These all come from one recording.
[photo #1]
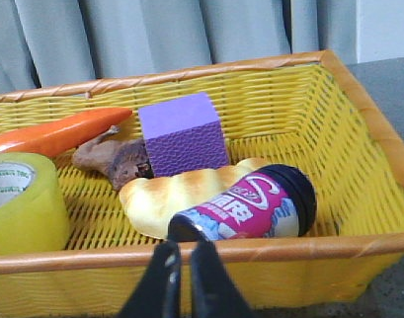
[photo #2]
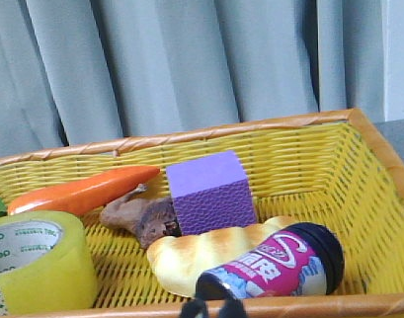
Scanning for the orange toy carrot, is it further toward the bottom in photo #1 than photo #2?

no

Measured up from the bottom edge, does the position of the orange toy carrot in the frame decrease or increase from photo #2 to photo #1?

increase

